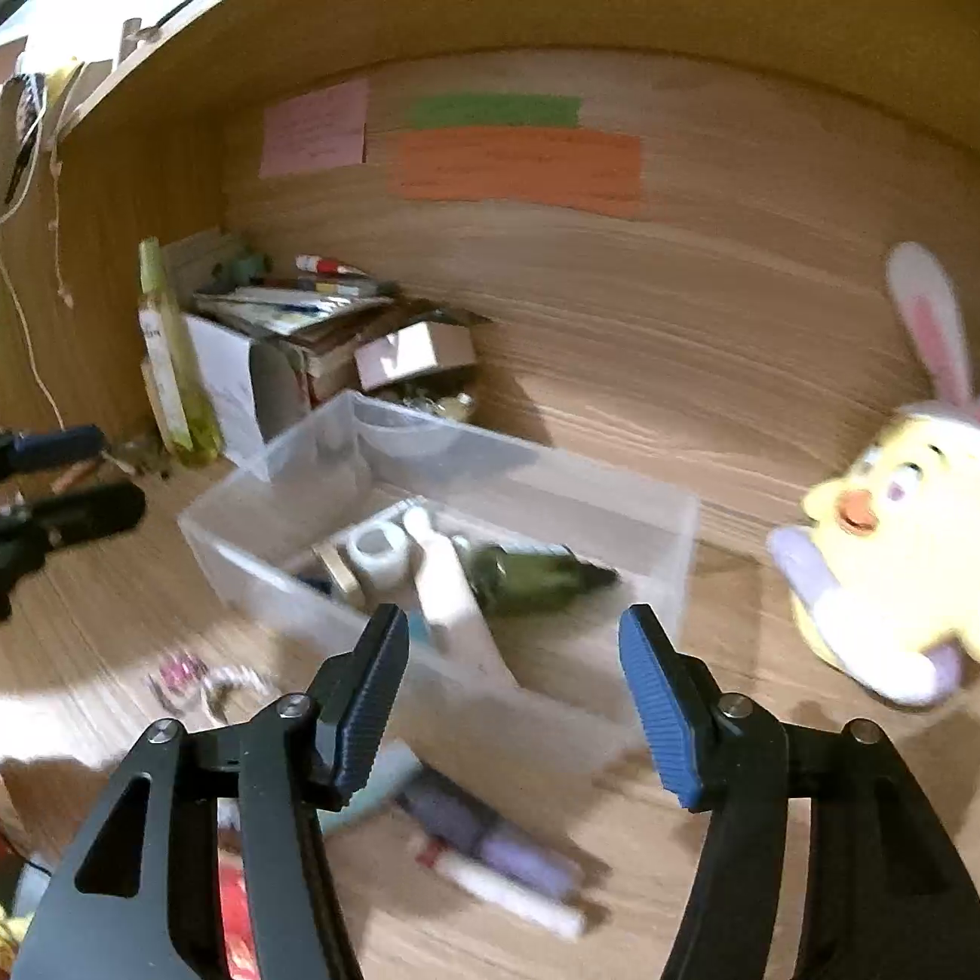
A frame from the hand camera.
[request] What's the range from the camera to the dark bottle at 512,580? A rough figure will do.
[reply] Somewhere near 25 centimeters.
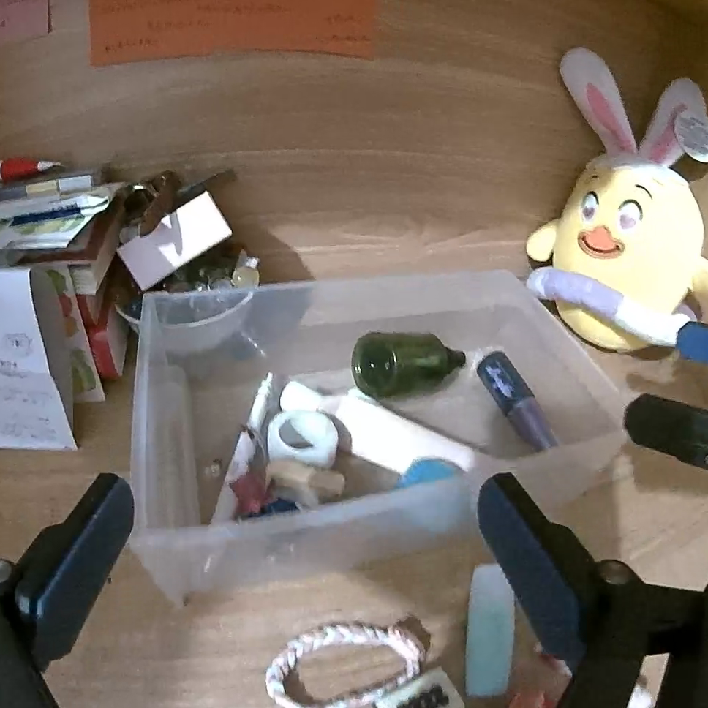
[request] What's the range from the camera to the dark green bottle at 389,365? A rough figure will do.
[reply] Somewhere near 28 centimeters.
